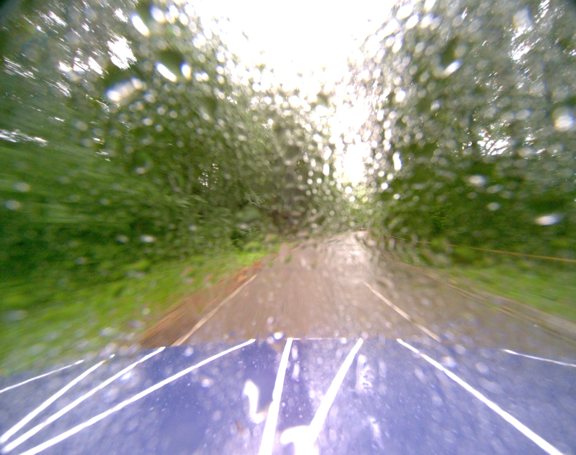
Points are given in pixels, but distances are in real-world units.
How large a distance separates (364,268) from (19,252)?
9.39m

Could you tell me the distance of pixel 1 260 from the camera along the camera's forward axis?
168 inches

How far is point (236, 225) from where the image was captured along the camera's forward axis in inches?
569

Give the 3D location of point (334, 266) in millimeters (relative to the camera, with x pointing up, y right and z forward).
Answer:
(-1653, 1982, 8914)

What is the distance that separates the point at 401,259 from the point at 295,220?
28.7 metres

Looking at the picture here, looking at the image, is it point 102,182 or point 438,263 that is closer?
point 102,182

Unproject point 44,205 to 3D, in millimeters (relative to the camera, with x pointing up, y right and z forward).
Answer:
(421, -4634, 4144)

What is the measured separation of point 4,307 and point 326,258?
10.1m

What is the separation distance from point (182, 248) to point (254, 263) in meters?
3.38

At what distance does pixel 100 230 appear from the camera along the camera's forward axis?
5.71 m

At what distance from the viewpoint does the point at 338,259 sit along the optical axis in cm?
1063

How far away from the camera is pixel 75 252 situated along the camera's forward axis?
16.7ft

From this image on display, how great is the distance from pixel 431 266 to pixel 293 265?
234 inches

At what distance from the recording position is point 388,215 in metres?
25.7

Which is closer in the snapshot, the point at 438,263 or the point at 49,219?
the point at 49,219

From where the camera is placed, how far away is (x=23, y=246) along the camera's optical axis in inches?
156

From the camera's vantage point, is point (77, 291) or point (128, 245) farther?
point (128, 245)

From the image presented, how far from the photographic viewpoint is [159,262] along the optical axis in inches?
316

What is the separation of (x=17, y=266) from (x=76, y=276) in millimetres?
1152

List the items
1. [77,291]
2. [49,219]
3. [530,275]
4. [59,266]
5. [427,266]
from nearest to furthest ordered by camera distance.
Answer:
[49,219] < [59,266] < [77,291] < [530,275] < [427,266]

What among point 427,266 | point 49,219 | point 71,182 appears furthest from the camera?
point 427,266

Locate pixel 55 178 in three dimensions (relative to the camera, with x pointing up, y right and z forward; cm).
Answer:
(94, -450, 421)

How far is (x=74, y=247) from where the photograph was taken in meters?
5.29
